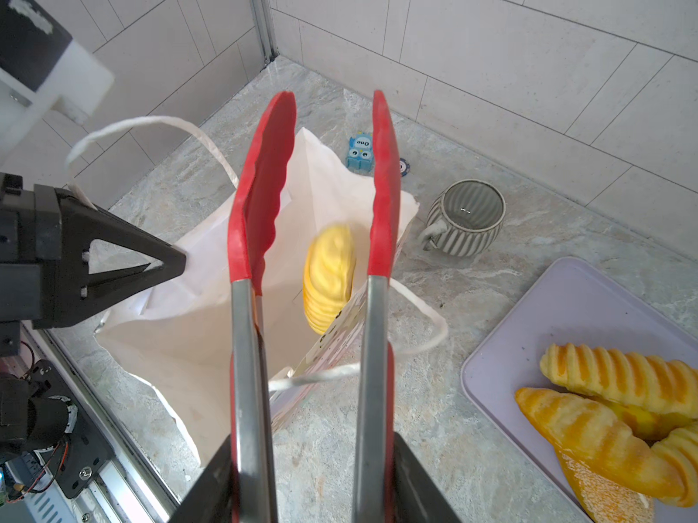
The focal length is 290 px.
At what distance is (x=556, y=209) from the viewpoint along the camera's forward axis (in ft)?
1.770

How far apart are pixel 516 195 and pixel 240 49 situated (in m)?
0.652

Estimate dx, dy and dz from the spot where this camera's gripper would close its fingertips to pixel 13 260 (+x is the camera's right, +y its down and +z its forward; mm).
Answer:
(-137, -58, 24)

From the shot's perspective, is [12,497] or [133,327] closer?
[133,327]

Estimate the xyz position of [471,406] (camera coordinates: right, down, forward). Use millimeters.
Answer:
(161, 185, 409)

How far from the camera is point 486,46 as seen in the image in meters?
0.491

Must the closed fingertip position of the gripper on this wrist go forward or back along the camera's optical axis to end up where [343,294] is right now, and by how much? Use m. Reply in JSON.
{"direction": "forward", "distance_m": 0.113}

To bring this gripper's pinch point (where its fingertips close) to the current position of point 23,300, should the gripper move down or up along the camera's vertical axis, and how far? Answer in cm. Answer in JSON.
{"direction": "up", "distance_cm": 4.0}

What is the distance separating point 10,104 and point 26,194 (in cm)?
3.8

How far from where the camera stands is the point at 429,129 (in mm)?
622

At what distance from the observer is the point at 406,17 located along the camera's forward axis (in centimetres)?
52.4

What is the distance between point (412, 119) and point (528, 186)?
251 mm

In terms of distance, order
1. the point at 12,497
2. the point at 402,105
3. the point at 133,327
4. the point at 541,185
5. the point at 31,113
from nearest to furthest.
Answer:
the point at 31,113 < the point at 133,327 < the point at 12,497 < the point at 541,185 < the point at 402,105

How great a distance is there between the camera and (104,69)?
0.139m

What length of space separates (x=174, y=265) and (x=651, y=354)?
23.48 inches

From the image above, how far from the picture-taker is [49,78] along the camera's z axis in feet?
0.414

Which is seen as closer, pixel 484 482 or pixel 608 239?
pixel 484 482

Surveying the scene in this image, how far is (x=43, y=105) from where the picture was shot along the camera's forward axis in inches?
5.02

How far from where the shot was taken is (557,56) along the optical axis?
45.3 cm

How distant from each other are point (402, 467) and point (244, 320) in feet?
0.180

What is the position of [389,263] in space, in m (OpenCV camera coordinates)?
(0.011, 0.001, 0.089)

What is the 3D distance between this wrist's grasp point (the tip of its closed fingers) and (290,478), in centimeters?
35.0

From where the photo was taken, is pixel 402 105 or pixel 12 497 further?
pixel 402 105

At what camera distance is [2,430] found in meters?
0.266

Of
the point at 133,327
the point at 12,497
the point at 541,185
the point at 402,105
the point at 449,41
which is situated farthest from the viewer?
the point at 402,105

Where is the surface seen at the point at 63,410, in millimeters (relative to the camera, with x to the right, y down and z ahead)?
(-407, 197, 355)
